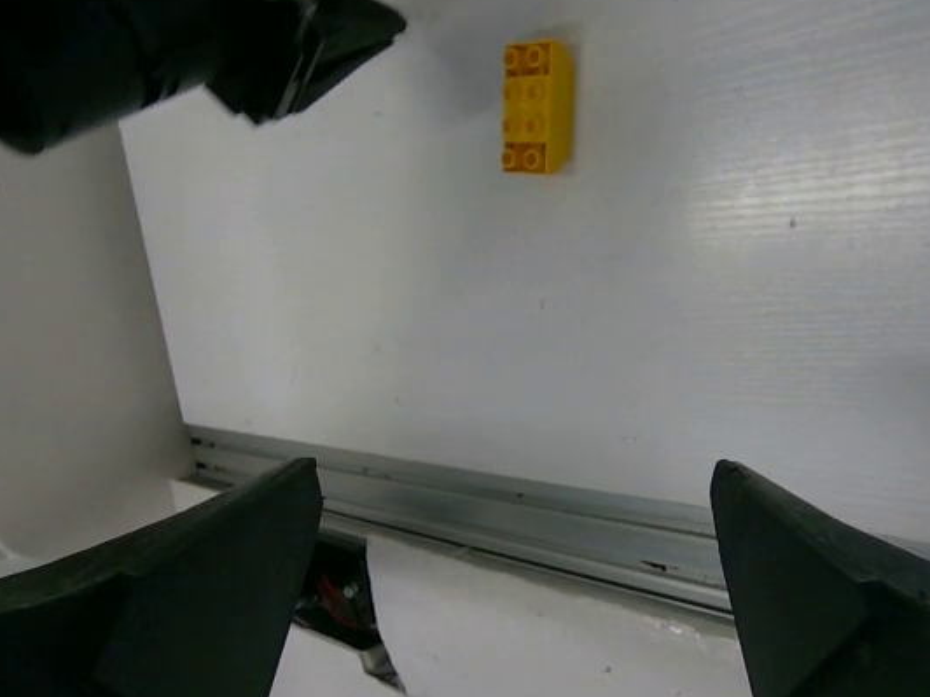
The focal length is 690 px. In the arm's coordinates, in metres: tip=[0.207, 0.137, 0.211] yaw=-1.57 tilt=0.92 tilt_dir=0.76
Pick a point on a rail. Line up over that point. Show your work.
Rail: pixel (542, 516)
Where the gripper would land: (839, 346)
Error right in the picture ≈ -0.170 m
Error up in the picture ≈ -0.133 m
Picture right, in the arm's axes = (cos(yaw), sin(yaw)) = (cos(-1.57), sin(-1.57)) = (0.001, -1.000)
Picture up, in the arm's axes = (-sin(yaw), cos(yaw)) = (1.000, 0.001)
Move = error right * picture right + error up * picture up = -0.170 * (0.001, -1.000) + (-0.133) * (1.000, 0.001) = (-0.133, 0.170) m
New position = tip + move = (0.207, 0.137) + (-0.133, 0.170) = (0.074, 0.307) m
Length of the move = sqrt((-0.133)^2 + 0.170^2) = 0.216 m
Lined up to begin with (within 0.02 m)? 0.216 >= 0.02, so no
